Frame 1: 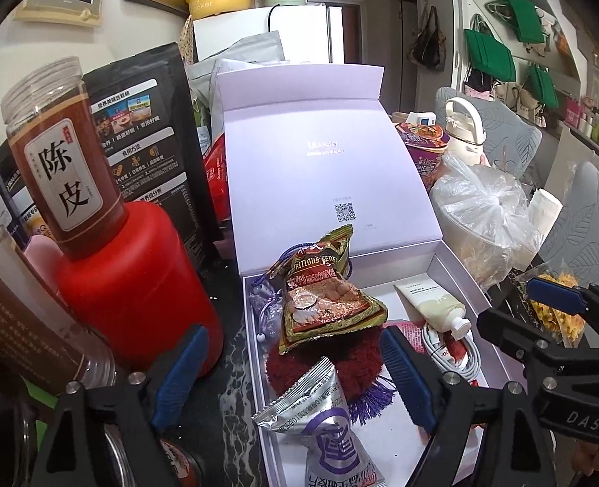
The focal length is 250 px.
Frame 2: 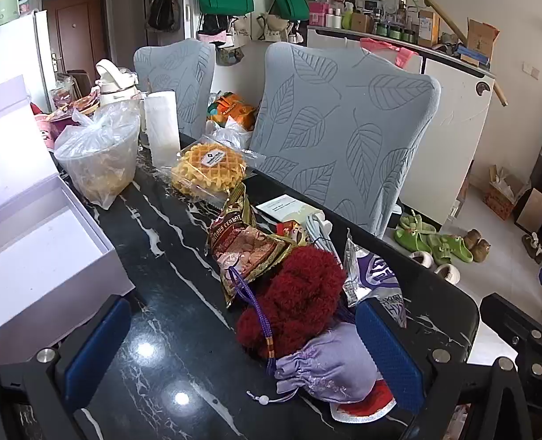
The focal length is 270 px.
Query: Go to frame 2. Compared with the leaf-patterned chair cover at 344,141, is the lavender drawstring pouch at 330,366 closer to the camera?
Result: Yes
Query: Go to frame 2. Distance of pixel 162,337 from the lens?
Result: Approximately 21.1 cm
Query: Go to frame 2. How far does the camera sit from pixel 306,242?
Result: Approximately 27.5 cm
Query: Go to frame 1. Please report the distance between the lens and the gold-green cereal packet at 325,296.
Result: Approximately 18.4 cm
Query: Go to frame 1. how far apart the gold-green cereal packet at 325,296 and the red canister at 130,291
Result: Approximately 13.5 cm
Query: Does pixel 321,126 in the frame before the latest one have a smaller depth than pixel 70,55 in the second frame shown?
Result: Yes
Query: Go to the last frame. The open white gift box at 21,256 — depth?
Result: Approximately 24.7 cm
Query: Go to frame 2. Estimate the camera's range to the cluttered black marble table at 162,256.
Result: Approximately 28.6 cm
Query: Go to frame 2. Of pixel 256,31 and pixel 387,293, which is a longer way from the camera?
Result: Pixel 256,31
